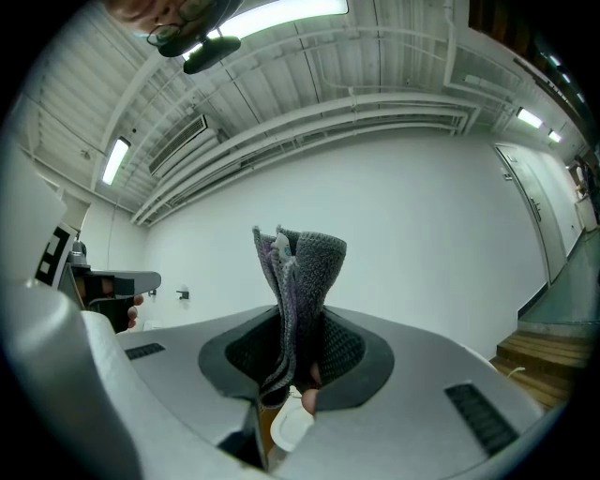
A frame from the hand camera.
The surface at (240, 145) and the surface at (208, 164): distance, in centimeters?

Looks like 47.3cm.

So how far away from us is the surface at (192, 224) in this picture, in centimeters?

The surface at (192, 224) sits about 177.8cm away.

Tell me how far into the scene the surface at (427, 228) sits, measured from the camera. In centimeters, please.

The surface at (427, 228) sits about 92.8cm away.

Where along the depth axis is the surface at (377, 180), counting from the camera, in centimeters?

118.5cm from the camera.

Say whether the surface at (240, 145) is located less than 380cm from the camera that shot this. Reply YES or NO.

YES.

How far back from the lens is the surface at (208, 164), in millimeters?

I'd estimate 1482mm.

